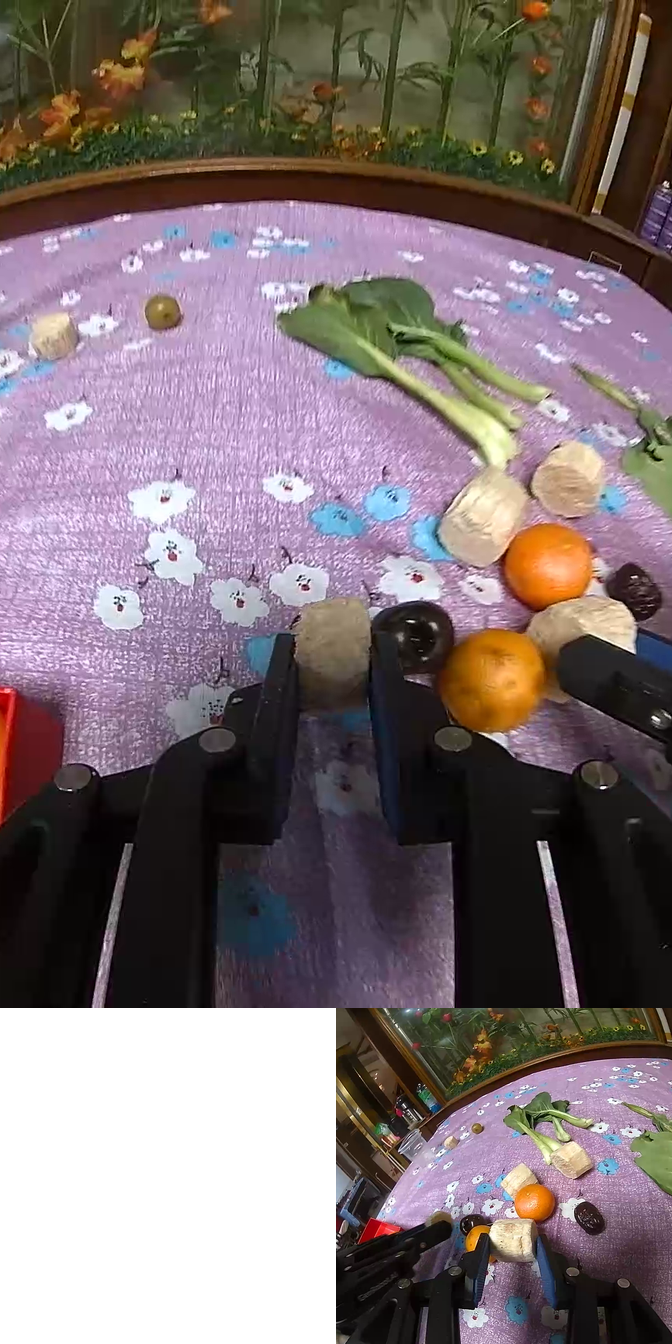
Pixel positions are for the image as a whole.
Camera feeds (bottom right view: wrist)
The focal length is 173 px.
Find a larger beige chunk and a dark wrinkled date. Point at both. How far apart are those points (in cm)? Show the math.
Larger beige chunk: pixel (514, 1239), depth ≈ 11.4 cm
Dark wrinkled date: pixel (589, 1218), depth ≈ 11.4 cm
Gap in the image plane ≈ 5.6 cm
Depth gap = 11.4 - 11.4 = 0.0 cm
Distance = √(gap in the image plane² + depth gap²) = √(5.6² + 0.0²) = 5.6 cm
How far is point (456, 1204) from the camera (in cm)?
22.9
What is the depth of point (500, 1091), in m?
0.496
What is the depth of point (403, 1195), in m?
0.361
